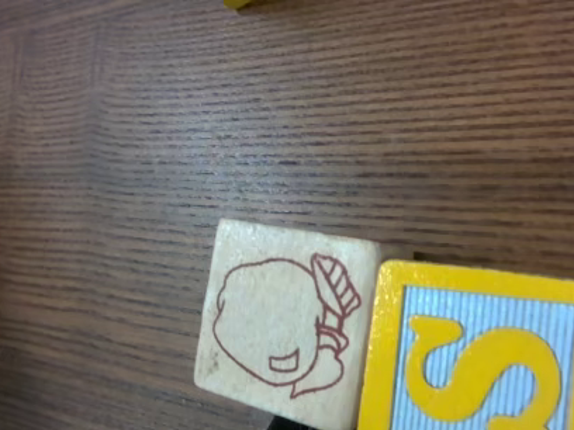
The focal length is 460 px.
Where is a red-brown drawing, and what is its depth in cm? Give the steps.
Position in the image: (284, 326)
Endpoints: (268, 384), (298, 263)
Apparent size = √((298 - 268)² + (384 - 263)²) = 125 px
True size ≈ 2.0 cm
Distance = focal length · true size / apparent size = 460 · 2.0 / 125 = 7.4 cm
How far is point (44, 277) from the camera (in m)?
0.140
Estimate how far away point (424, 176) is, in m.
0.096
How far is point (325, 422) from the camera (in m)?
0.069
